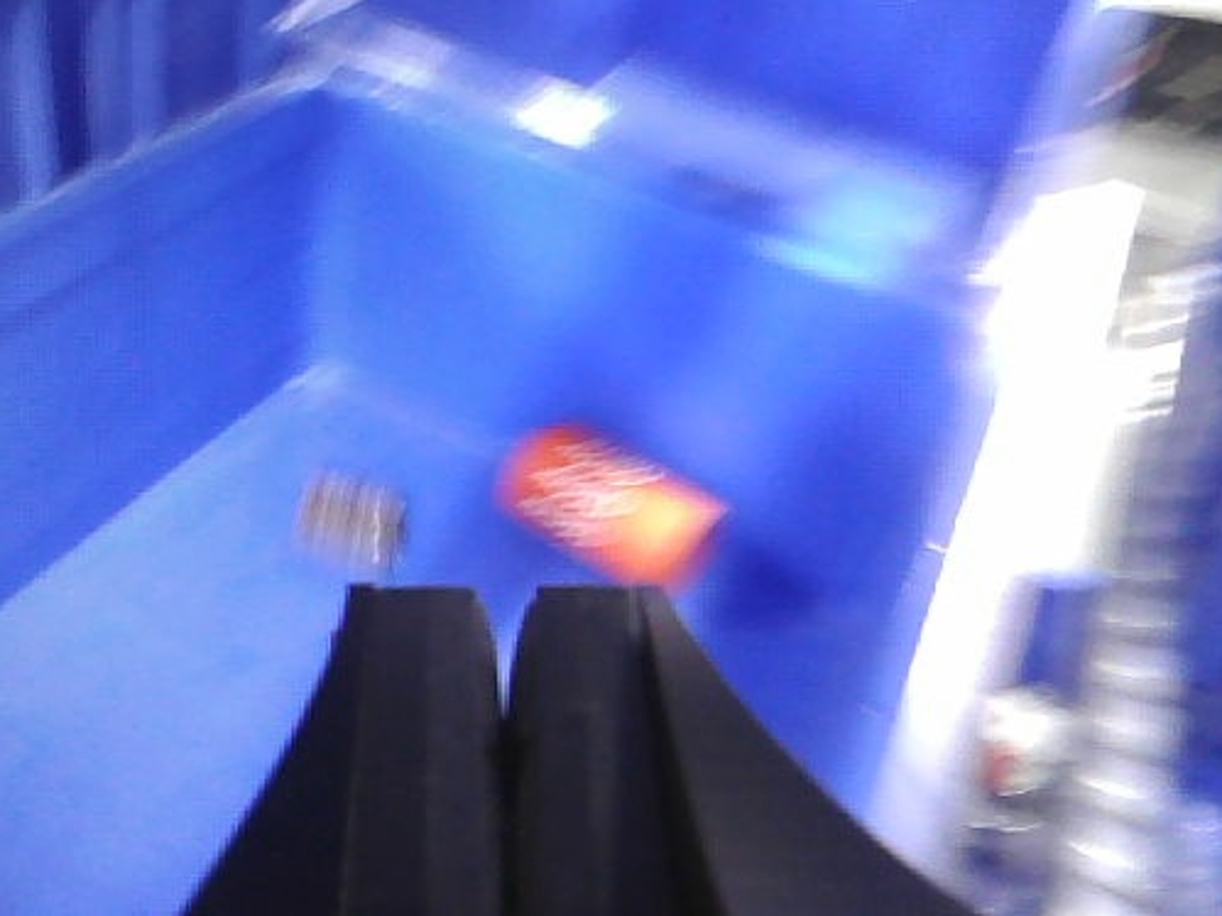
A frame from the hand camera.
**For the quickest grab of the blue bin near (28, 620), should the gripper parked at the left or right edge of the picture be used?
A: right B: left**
B: left

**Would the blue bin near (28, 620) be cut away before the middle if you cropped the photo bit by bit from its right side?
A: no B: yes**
A: no

